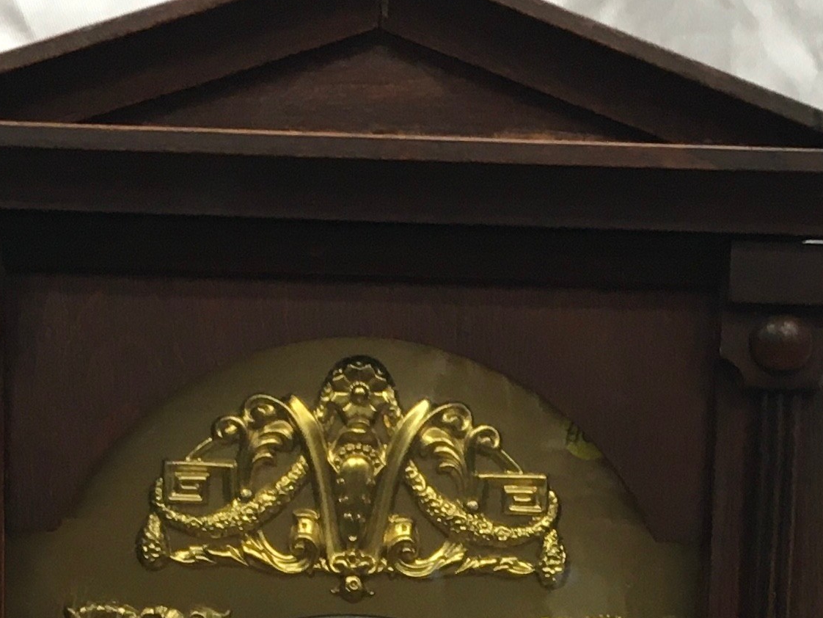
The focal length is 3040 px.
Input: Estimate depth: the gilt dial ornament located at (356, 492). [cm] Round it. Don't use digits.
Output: Seventy-four centimetres.
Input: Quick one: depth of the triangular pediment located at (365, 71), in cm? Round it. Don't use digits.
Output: Seventy-two centimetres.
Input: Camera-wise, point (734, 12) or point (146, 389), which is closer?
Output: Point (146, 389).
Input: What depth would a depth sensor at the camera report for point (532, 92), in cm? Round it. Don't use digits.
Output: Seventy-one centimetres.
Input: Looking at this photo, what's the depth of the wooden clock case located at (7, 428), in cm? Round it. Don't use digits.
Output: Seventy-three centimetres.
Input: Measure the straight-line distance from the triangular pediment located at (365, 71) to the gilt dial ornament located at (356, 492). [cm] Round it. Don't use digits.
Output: Ten centimetres.
